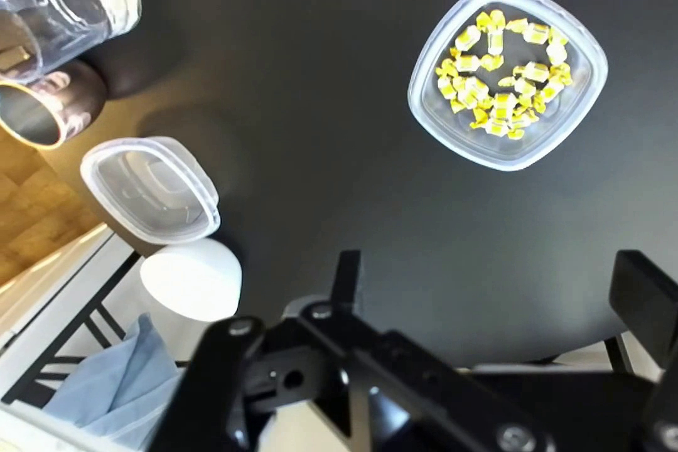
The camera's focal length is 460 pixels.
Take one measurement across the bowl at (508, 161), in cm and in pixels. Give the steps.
Actual size ≈ 18.5 cm
Edge pixels: (434, 29), (576, 126)
Size in pixels = √((576 − 434)² + (126 − 29)²) = 172 px
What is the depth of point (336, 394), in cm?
11.7
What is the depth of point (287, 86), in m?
0.562
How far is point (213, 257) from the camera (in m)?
0.741
